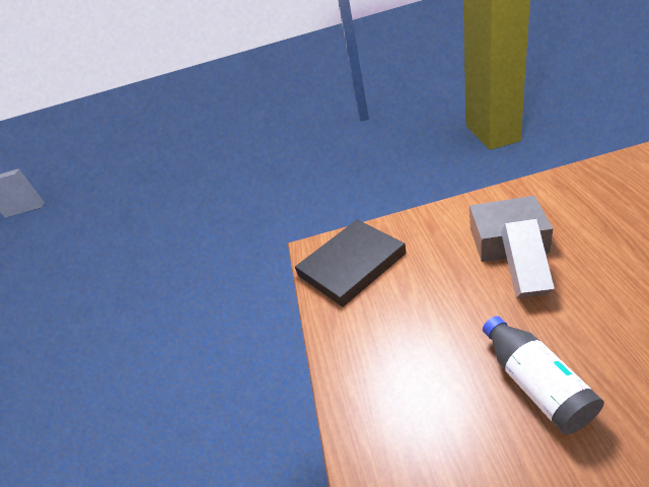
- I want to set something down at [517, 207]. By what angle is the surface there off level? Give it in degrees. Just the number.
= 0
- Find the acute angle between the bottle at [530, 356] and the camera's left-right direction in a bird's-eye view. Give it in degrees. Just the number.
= 67
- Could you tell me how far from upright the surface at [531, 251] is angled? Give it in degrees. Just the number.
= 59
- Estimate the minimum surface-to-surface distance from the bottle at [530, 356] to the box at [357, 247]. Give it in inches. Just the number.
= 7.9
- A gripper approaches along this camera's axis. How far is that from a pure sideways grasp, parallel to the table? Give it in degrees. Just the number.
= 40
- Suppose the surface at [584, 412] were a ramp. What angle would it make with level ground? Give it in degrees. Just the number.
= 89
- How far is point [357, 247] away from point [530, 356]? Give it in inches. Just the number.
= 13.4
